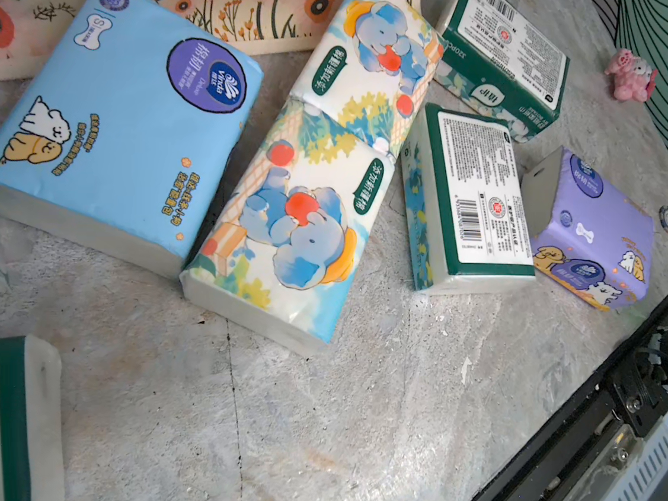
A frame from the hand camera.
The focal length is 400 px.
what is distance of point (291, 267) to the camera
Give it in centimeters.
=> 25.0 centimeters
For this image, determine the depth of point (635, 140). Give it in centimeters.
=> 52.7 centimeters
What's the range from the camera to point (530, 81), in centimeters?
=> 38.7 centimeters
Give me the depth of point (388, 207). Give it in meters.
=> 0.356 meters
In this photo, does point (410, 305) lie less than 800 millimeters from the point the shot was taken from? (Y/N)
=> Y
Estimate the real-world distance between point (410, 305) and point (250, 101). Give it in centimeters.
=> 18.7 centimeters
